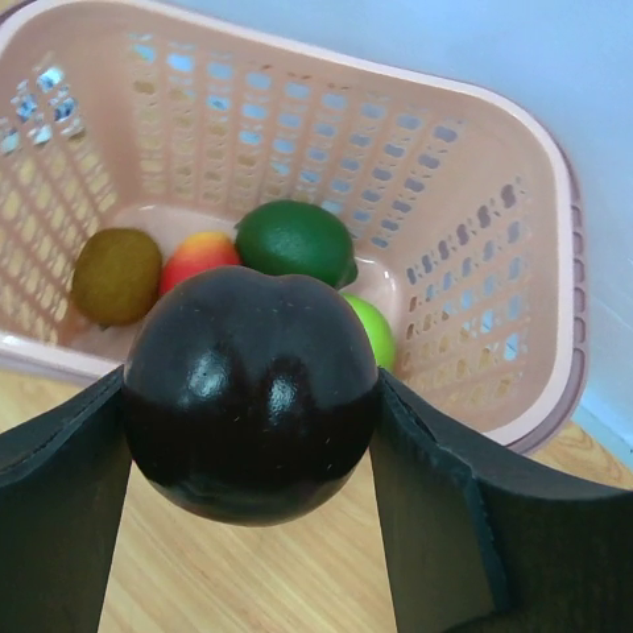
Assuming they are the same real size, which would fill less of this camera's frame, the dark green fruit at x=296, y=240 or the dark purple-black fruit at x=249, y=392? Format: JSON
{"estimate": "the dark green fruit"}

Suppose a laser rangefinder on the camera measures both. Which reflection returns sooner, the dark green fruit at x=296, y=240 or the dark purple-black fruit at x=249, y=392? Format: JSON
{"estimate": "the dark purple-black fruit"}

